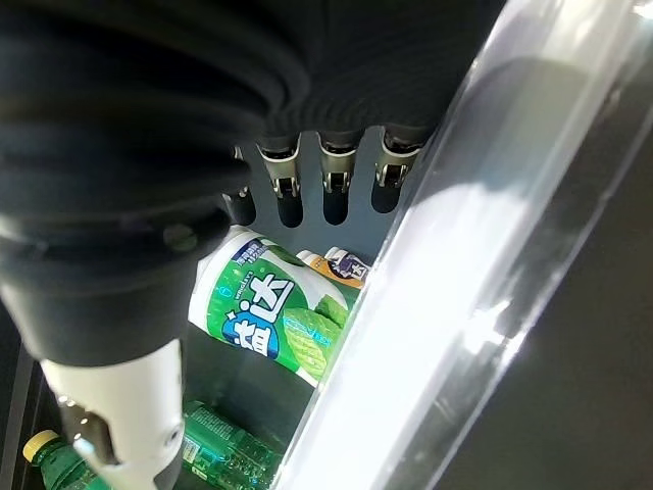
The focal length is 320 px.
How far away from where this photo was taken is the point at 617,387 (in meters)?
0.095

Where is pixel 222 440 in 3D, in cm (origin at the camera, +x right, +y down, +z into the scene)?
(-9.7, 19.7, 35.4)

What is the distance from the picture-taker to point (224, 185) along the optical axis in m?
0.063

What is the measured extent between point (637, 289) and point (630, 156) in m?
0.038

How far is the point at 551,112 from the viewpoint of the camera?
0.272 ft

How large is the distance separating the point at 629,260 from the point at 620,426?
5.1 centimetres

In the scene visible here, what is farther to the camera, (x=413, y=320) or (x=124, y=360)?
(x=413, y=320)

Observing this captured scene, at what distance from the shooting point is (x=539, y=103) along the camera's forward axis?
8.3 centimetres

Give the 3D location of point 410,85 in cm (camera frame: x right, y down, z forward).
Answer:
(2.2, -3.9, 7.2)

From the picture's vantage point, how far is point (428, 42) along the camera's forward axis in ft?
0.199

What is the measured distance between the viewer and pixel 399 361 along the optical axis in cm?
10.0

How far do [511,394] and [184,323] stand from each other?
10.2 cm

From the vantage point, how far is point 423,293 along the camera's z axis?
9.7 cm

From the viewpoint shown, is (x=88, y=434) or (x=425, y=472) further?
(x=425, y=472)

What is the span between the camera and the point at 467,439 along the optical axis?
0.108m

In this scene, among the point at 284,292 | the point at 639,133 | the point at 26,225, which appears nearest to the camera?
the point at 26,225

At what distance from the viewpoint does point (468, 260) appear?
0.092 m

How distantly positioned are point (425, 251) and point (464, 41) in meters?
0.053

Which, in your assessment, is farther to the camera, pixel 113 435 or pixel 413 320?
pixel 413 320

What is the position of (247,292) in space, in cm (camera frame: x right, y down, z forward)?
(-3.1, 1.5, 15.7)

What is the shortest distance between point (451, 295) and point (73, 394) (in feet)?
0.305

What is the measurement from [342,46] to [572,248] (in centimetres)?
8.7

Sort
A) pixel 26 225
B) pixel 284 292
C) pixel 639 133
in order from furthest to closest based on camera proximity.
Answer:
1. pixel 284 292
2. pixel 639 133
3. pixel 26 225
